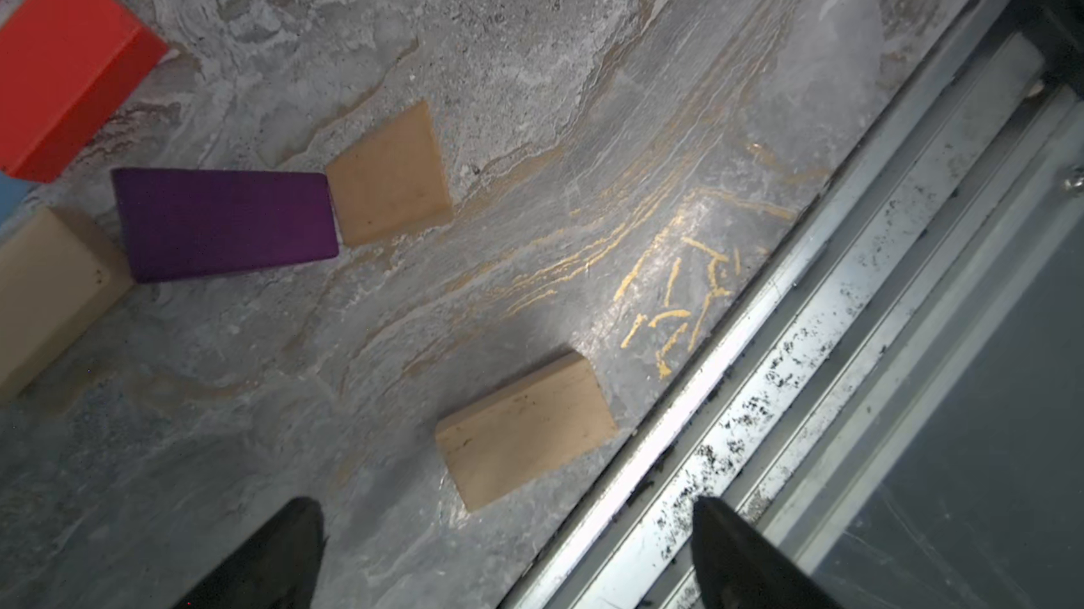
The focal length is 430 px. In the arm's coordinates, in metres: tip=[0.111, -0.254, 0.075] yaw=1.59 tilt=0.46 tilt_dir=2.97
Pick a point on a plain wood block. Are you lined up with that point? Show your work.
Plain wood block: pixel (526, 428)
Where the gripper would land: (494, 433)
Error right in the image ≈ 0.011 m
Error up in the image ≈ 0.002 m
Image right, in the arm's axes = (cos(yaw), sin(yaw)) = (cos(1.59), sin(1.59)) = (-0.019, 1.000)
Image up, in the arm's axes = (-sin(yaw), cos(yaw)) = (-1.000, -0.019)
Move = error right * image right + error up * image up = 0.011 * (-0.019, 1.000) + 0.002 * (-1.000, -0.019) = (-0.002, 0.011) m
Target = tip + move = (0.111, -0.254) + (-0.002, 0.011) = (0.109, -0.243) m
Distance to move = sqrt((-0.002)^2 + 0.011^2) = 0.011 m
Lined up (within 0.02 m)? 0.011 < 0.02, so yes
